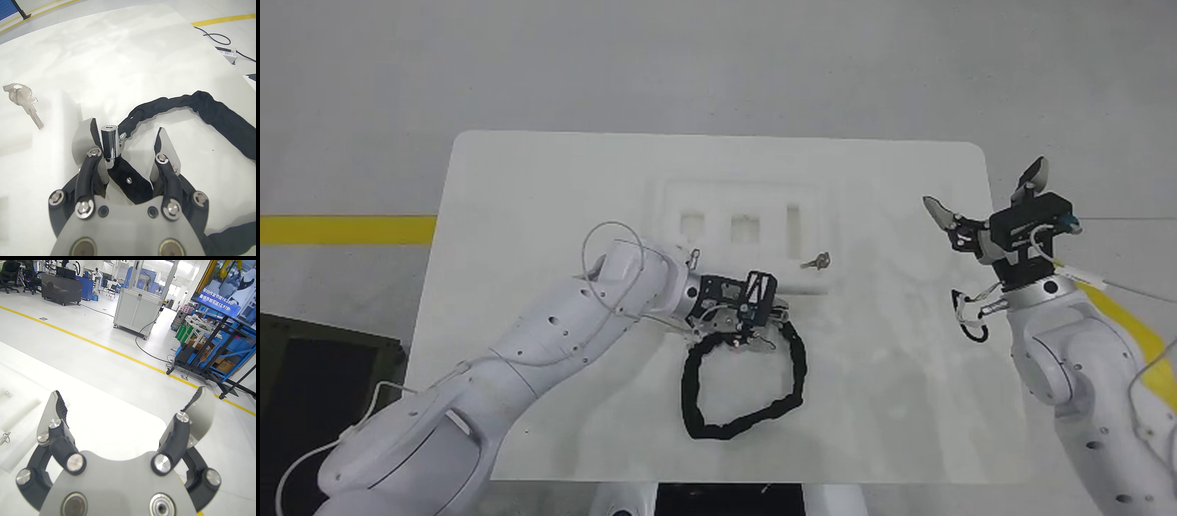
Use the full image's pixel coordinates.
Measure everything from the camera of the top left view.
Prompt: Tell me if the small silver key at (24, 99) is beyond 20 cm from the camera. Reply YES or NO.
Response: NO

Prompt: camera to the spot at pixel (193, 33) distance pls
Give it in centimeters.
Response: 26 cm

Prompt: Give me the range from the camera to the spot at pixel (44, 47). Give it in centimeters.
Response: 28 cm

